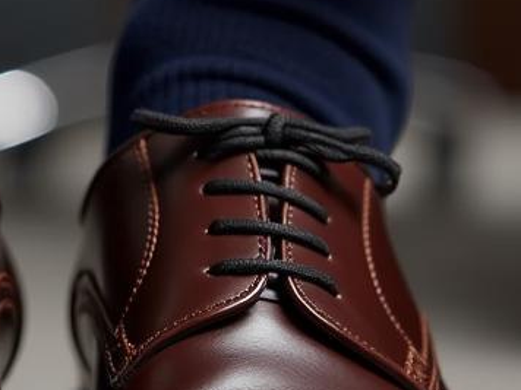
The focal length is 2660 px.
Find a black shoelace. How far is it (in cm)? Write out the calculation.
Position in the image: (271, 187)
Endpoints: (139, 110), (385, 193)
Apparent size = sqrt((385 - 139)^2 + (193 - 110)^2) = 260 px
Actual size: about 6.5 cm
Depth = focal length * actual size / apparent size = 2660 * 6.5 / 260 = 66.5 cm
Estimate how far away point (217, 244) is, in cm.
65.6
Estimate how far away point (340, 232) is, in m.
0.669
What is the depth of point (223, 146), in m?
0.670
